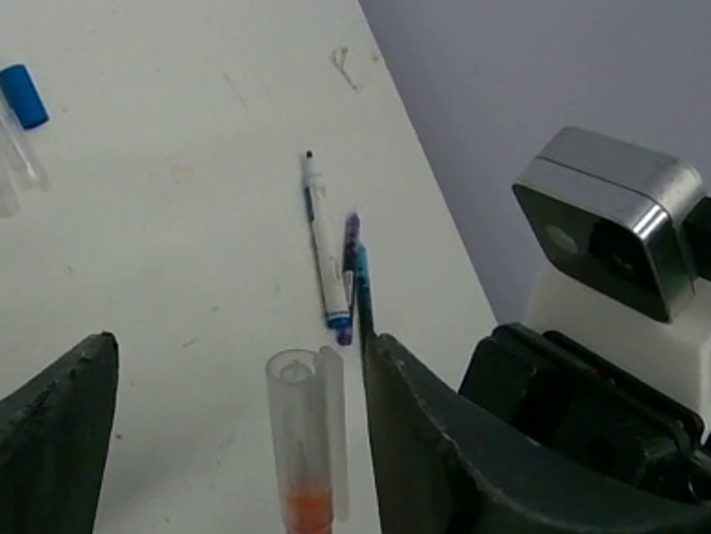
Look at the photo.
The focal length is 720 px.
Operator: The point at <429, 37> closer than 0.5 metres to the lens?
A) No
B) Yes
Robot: A) No
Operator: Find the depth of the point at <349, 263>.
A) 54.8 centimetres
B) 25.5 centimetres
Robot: A) 54.8 centimetres
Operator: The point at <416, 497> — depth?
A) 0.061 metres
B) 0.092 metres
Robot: B) 0.092 metres
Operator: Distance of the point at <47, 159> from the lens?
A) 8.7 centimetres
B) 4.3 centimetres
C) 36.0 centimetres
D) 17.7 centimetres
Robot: C) 36.0 centimetres
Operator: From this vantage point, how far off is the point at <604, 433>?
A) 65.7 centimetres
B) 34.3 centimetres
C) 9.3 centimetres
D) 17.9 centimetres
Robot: D) 17.9 centimetres
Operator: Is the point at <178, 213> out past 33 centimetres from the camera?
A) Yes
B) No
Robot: A) Yes
